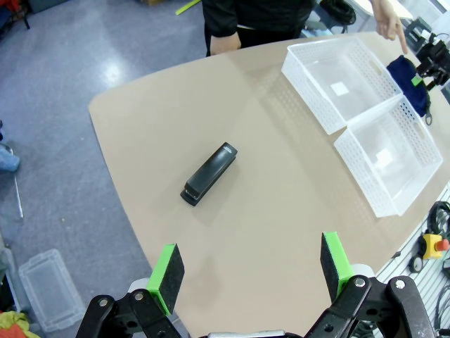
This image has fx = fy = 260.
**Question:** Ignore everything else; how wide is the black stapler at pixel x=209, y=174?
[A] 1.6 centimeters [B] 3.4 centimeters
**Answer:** [B] 3.4 centimeters

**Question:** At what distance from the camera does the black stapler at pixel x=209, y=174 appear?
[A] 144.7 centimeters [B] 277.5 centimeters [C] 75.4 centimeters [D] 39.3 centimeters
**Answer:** [D] 39.3 centimeters

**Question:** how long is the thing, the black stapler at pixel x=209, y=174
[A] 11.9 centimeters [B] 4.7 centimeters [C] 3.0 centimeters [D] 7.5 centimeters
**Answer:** [A] 11.9 centimeters

